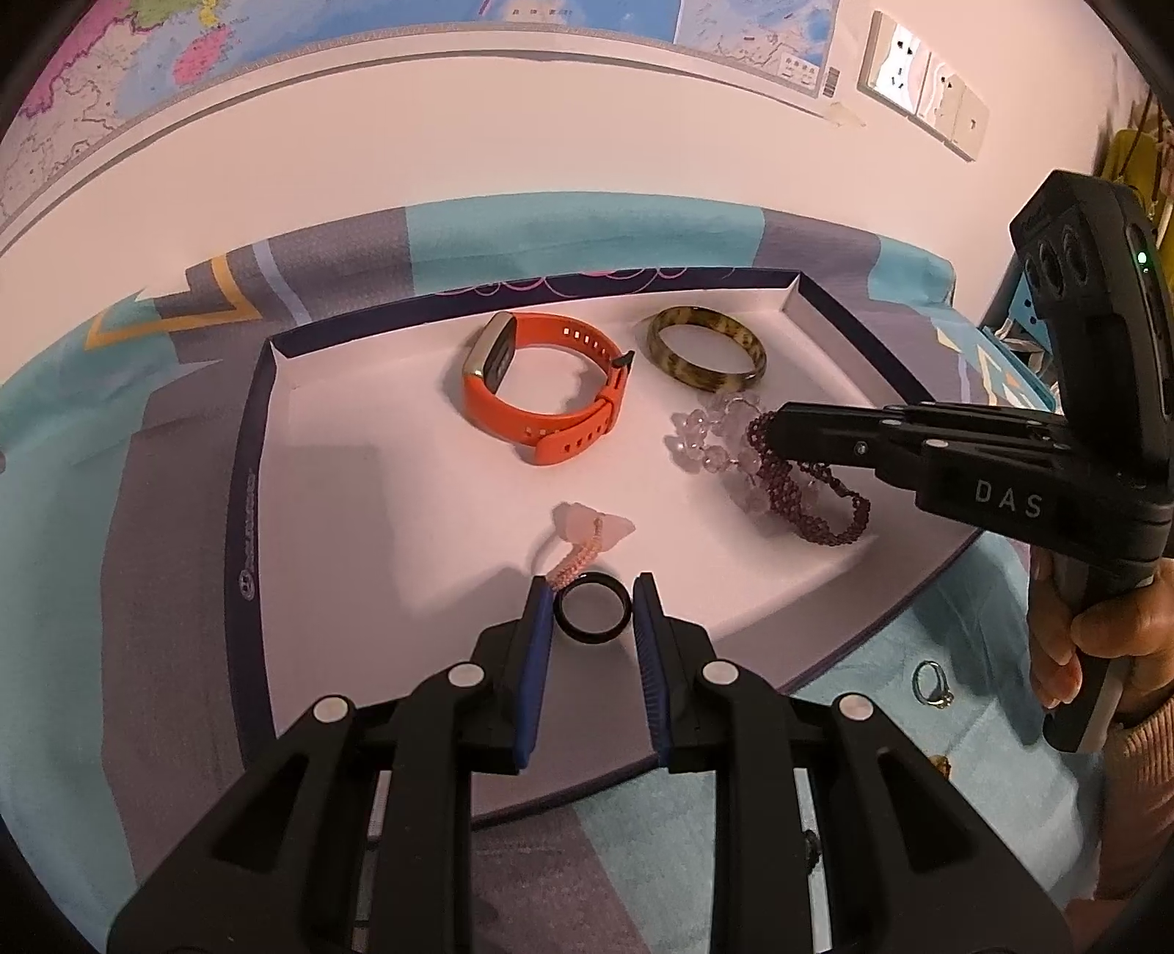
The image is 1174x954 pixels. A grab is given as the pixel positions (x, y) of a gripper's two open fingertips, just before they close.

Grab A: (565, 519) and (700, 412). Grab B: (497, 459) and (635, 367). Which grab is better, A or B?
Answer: B

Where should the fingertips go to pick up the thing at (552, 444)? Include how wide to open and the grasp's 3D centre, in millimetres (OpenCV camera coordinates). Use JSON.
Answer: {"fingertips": [[445, 378], [655, 394]], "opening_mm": 86, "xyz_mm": [-15, -36, 179]}

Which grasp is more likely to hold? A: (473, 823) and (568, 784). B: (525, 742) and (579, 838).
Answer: B

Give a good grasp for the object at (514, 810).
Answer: [[539, 740], [580, 834]]

